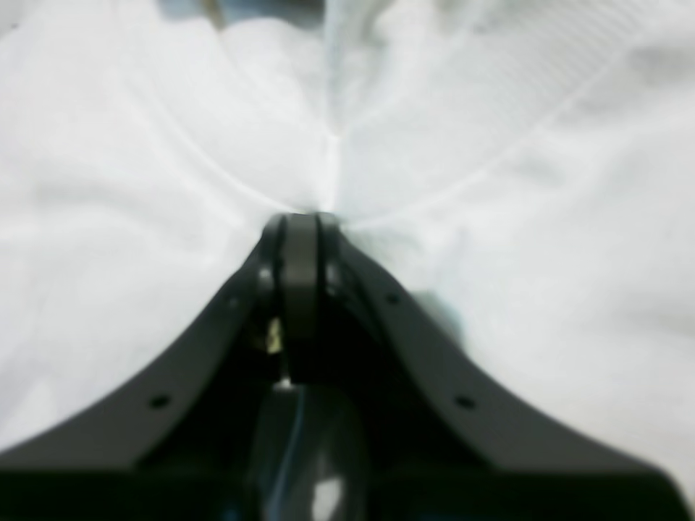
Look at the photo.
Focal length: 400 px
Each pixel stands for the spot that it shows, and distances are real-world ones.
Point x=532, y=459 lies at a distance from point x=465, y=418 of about 1.2cm.
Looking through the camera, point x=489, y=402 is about 7.7cm away.
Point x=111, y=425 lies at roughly 6.7cm from the camera.
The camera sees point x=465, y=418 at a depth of 7.2cm.
